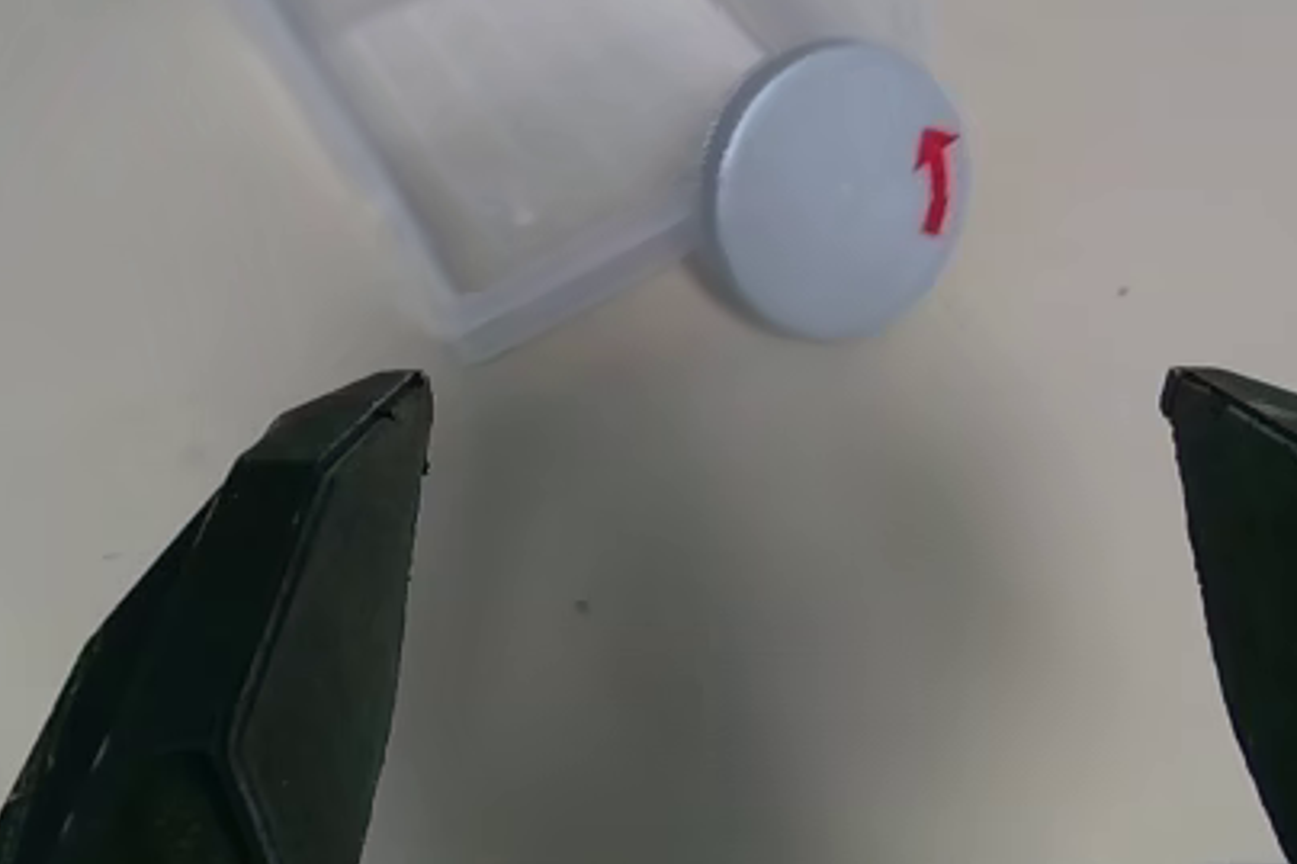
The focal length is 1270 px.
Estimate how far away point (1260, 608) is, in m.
0.104
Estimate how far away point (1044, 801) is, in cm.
18.9
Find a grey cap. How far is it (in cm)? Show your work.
Position in the image: (829, 194)
Opposite edges: (809, 340), (857, 42)
Size in the image = √((857 − 809)² + (340 − 42)²) = 302 px
Physical size ≈ 5.1 cm
Depth = focal length × physical size ÷ size in the image = 1270 × 5.1 ÷ 302 = 21.4 cm
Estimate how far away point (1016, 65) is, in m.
0.263
